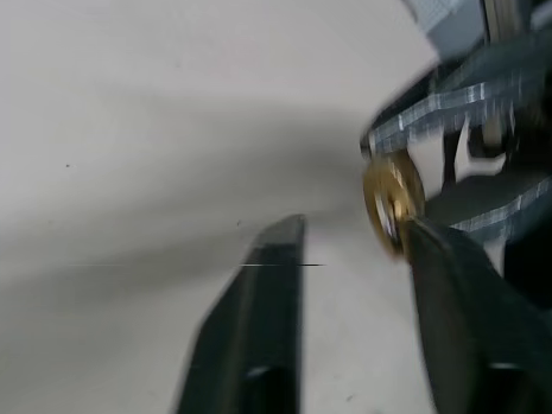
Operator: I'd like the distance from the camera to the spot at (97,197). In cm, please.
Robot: 19.0 centimeters
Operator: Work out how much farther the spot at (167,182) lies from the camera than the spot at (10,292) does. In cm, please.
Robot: 6.1 centimeters
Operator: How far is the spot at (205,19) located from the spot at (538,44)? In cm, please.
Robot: 21.7 centimeters
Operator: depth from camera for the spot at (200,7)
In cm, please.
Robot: 29.4 centimeters
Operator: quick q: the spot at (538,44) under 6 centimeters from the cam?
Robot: no
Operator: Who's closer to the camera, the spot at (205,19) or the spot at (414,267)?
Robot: the spot at (414,267)
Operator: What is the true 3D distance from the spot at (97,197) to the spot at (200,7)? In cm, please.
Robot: 16.2 centimeters
